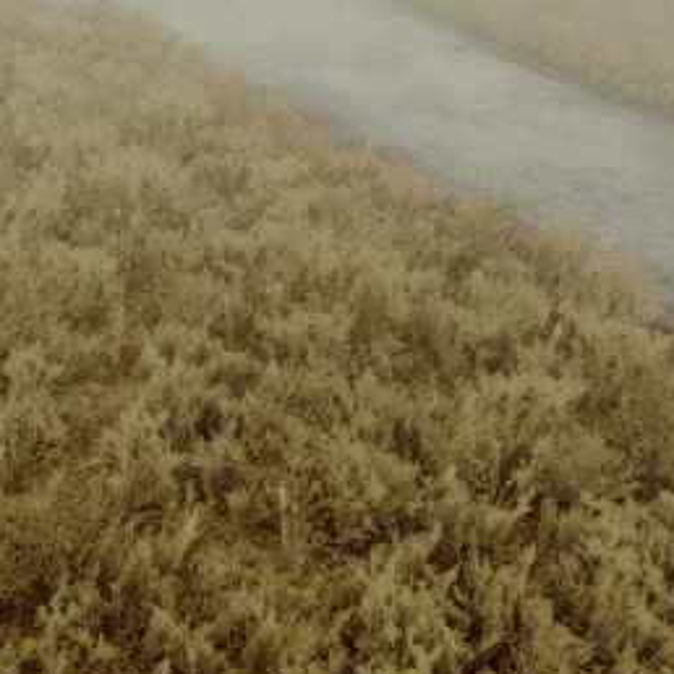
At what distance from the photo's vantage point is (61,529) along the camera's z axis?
348 cm

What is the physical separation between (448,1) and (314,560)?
1308 centimetres

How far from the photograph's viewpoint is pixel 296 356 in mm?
4964

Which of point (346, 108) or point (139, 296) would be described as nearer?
point (139, 296)

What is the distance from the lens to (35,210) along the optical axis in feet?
19.2

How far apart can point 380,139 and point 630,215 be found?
2.70 metres

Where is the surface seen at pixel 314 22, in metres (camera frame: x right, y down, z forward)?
(-0.36, -5.16, 12.89)

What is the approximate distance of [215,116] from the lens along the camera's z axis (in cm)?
770

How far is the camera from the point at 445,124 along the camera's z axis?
9734mm

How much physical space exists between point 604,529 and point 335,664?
165 centimetres

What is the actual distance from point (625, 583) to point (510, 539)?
0.81 m

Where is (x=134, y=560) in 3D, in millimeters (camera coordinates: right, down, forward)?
(-822, 857, 3636)

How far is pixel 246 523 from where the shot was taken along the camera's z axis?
429 centimetres

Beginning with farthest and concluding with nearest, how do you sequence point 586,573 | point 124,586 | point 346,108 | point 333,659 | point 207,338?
1. point 346,108
2. point 207,338
3. point 586,573
4. point 124,586
5. point 333,659

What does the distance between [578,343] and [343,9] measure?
1024cm

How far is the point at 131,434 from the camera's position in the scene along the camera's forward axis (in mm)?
4137

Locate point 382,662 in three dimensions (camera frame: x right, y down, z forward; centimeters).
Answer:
(17, 120, 355)

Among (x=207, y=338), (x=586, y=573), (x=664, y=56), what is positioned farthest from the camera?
(x=664, y=56)

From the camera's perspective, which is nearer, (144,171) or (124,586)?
(124,586)

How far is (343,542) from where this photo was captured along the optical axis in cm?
399

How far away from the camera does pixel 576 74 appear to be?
12476 millimetres

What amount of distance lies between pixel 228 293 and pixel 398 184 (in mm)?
2044

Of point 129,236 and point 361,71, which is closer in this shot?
point 129,236
